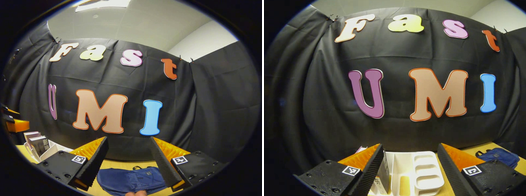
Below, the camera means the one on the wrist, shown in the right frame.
<question>is the point at [472, 135] further away than 40 inches from cam
A: Yes
B: No</question>
<answer>B: No</answer>
<question>Give me the depth of the black cloth wall near [404, 134].
A: 10.7 inches
B: 22.6 inches
C: 15.5 inches</question>
<answer>B: 22.6 inches</answer>
<question>Could you estimate how far the white bookshelf rack near [424, 173] is from the camera?
A: 30.9 inches
B: 18.2 inches
C: 10.7 inches</question>
<answer>C: 10.7 inches</answer>
<question>Need depth of the point at [411, 152] from the camera.
A: 15.4 inches
B: 29.1 inches</question>
<answer>A: 15.4 inches</answer>
<question>i need the depth for the point at [353, 68]
A: 21.9 inches
B: 94.2 inches
C: 35.6 inches
D: 57.9 inches</question>
<answer>A: 21.9 inches</answer>
